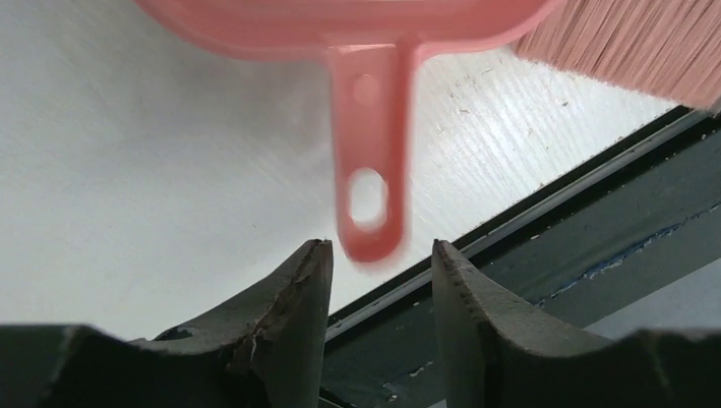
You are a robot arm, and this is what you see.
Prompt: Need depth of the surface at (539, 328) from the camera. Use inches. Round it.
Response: 3 in

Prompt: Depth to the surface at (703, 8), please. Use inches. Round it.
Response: 7 in

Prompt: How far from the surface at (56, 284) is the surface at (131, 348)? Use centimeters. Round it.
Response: 21 cm

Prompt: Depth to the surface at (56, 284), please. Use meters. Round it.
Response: 0.22 m

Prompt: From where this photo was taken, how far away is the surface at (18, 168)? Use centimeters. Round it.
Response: 18 cm

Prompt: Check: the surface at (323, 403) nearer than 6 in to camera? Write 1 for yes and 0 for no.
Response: 0

